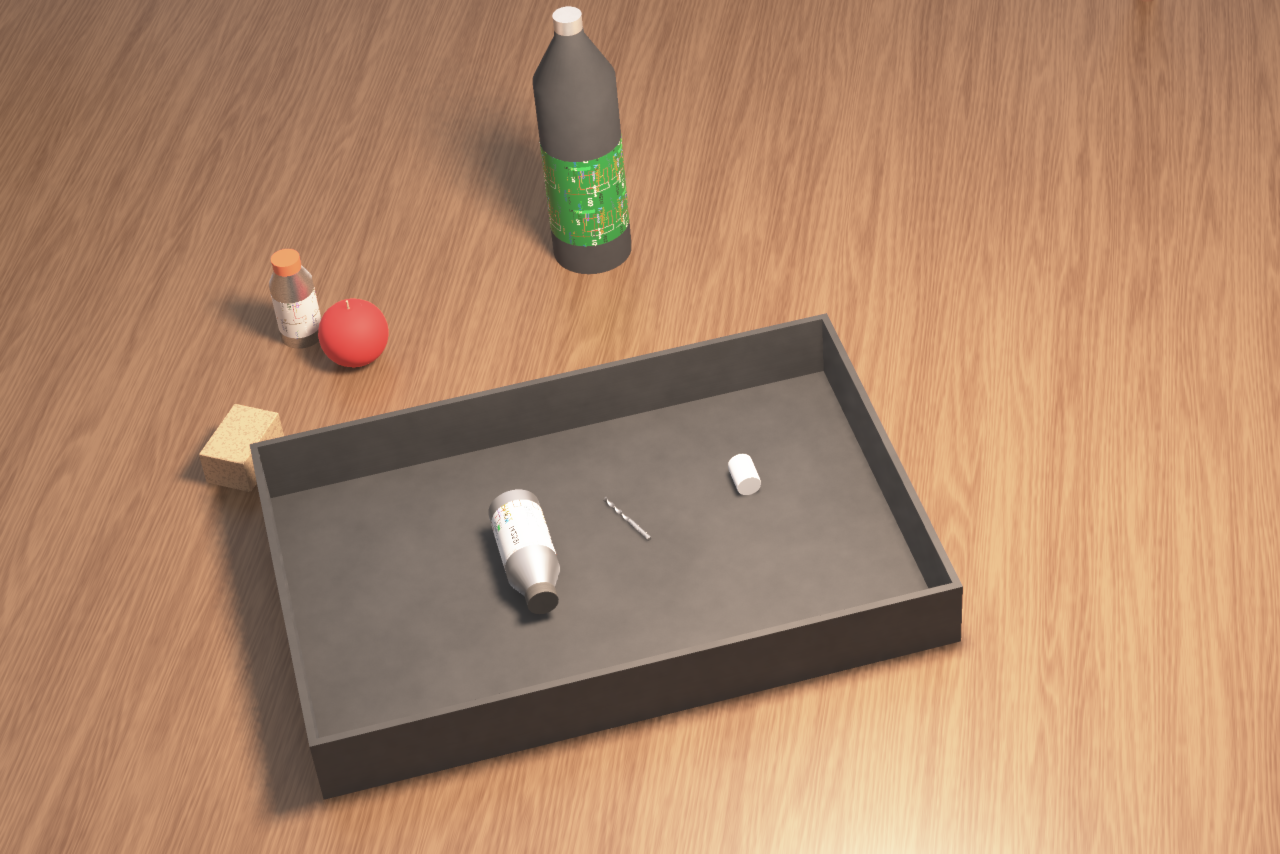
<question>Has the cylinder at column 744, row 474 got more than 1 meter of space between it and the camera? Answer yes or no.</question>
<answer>yes</answer>
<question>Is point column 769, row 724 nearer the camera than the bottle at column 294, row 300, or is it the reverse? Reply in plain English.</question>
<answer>Point column 769, row 724, by the look of it.</answer>
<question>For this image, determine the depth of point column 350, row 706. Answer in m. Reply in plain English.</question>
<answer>Depth: 2.16 meters.</answer>
